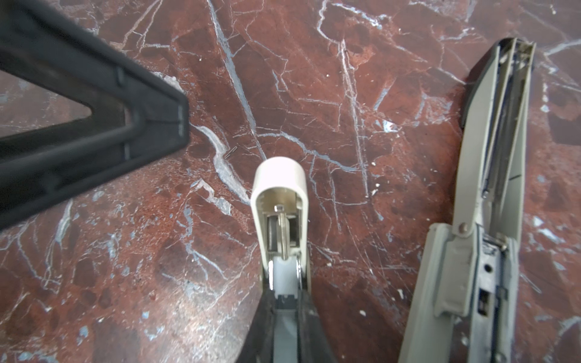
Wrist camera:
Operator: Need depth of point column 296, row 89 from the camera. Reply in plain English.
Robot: Looks like 17.5 centimeters.
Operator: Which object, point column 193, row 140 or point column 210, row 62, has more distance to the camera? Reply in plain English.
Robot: My answer is point column 210, row 62.
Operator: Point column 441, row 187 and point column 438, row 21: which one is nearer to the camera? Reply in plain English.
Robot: It's point column 441, row 187.
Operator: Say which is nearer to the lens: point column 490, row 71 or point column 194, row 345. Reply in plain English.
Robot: The closer one is point column 194, row 345.
